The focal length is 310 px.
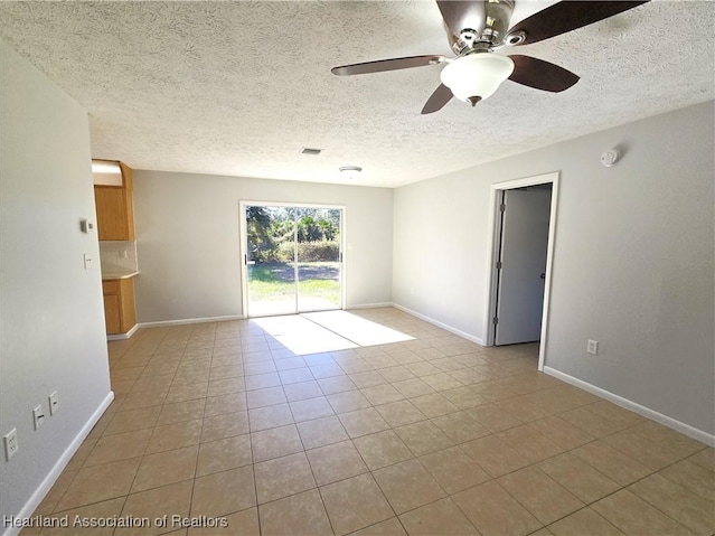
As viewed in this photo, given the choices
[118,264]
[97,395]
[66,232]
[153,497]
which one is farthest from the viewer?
[118,264]

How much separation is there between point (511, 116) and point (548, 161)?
40.6 inches

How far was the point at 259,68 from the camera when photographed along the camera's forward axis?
169cm

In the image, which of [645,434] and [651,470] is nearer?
[651,470]

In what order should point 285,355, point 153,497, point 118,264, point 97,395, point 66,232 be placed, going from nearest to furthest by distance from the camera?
point 153,497
point 66,232
point 97,395
point 285,355
point 118,264

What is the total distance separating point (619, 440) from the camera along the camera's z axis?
2.14 meters

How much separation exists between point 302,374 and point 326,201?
3.21m

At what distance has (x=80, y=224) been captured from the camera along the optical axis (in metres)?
2.13

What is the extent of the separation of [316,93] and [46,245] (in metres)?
1.84

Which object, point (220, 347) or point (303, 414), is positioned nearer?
point (303, 414)

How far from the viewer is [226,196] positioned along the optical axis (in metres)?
4.76

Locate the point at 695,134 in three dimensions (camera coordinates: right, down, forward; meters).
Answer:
(2.32, -0.91, 2.10)

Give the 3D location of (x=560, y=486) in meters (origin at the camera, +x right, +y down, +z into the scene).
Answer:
(1.15, 1.24, 1.75)

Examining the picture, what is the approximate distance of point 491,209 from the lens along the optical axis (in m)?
3.72

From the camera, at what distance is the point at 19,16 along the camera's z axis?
1301mm

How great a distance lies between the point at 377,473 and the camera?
71.6 inches

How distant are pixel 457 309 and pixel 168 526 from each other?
3.79 m

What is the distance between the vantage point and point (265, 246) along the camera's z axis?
204 inches

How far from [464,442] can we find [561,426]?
807mm

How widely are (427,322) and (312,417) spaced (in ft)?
9.90

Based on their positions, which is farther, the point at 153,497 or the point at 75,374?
the point at 75,374

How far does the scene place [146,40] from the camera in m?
1.45

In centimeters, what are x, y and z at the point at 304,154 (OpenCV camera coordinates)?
(-60, -129, 347)
